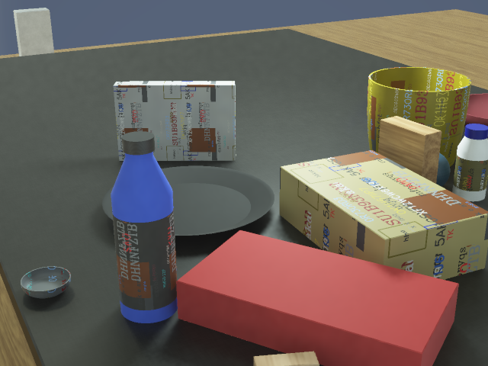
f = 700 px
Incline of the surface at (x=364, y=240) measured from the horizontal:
90°
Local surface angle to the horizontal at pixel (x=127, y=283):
90°
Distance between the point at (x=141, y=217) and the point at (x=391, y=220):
27 cm
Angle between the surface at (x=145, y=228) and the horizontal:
90°
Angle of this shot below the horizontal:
23°
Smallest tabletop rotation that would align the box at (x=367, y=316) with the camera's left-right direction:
29°
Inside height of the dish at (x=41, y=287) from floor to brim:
1 cm
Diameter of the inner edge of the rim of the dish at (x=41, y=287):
5 cm
